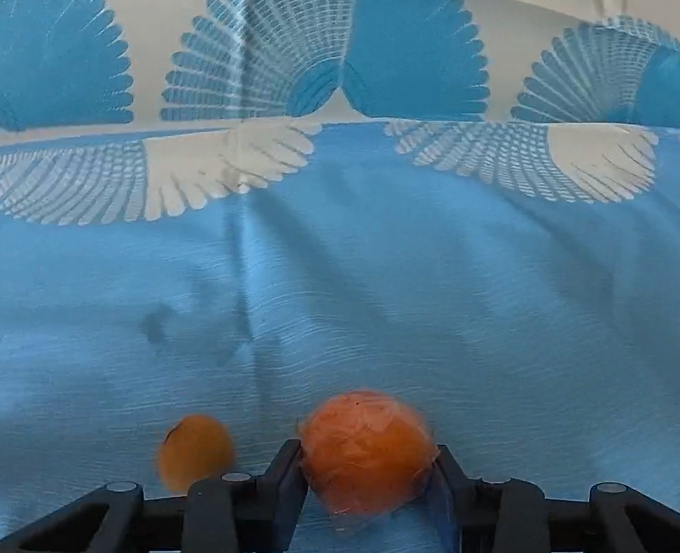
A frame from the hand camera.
Prompt: Can you tell how far the orange fruit at pixel (365, 458) is from the camera? Tell me briefly.
Response: Approximately 11.5 cm.

Prompt: Who's closer to the camera, the spot at (124, 491) or the spot at (216, 265)? Answer in a sentence.
Response: The spot at (124, 491) is closer to the camera.

Prompt: which one closer to camera, the spot at (67, 319) or the spot at (63, 121)? Tell me briefly.
Response: The spot at (67, 319), by the look of it.

Prompt: camera to the spot at (512, 298) distance pls
Tell me briefly.
Response: 22.7 cm.

